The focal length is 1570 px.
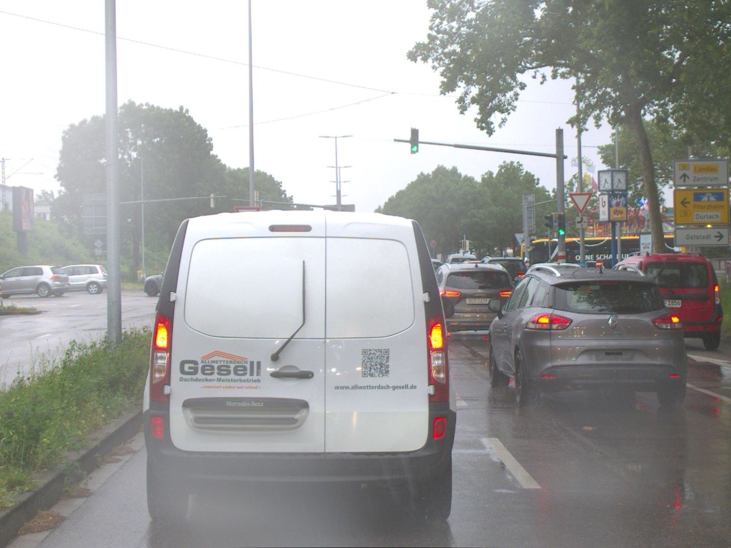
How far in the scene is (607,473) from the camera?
1529 centimetres

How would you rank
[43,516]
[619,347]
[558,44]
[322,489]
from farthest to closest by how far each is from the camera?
[558,44] > [619,347] > [43,516] > [322,489]

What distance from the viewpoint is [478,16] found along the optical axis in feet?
148

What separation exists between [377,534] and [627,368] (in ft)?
24.7

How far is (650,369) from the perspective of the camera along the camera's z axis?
15.3m

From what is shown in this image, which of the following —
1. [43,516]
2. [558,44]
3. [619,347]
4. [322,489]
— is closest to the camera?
[322,489]

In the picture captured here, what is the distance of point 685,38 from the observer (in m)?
32.7

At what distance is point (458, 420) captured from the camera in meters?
8.35

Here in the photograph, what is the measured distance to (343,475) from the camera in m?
8.24

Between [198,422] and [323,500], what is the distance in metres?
0.78

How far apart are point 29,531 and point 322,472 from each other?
5.33 ft

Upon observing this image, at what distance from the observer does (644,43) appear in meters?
32.0

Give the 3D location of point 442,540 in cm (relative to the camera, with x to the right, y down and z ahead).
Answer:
(41, 142, 839)

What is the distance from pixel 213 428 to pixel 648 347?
309 inches

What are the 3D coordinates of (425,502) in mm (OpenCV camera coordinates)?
(328, 1235, 8538)

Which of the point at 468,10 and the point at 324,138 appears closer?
the point at 324,138

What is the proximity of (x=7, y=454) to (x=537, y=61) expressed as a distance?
137 ft

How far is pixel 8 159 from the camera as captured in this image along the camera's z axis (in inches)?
2050

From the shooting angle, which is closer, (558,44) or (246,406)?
(246,406)

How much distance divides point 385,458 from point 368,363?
1.68 ft

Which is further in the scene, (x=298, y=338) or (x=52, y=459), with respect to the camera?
(x=52, y=459)

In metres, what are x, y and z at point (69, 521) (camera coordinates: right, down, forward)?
(-1.56, 1.30, 8.28)

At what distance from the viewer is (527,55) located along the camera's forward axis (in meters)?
45.2
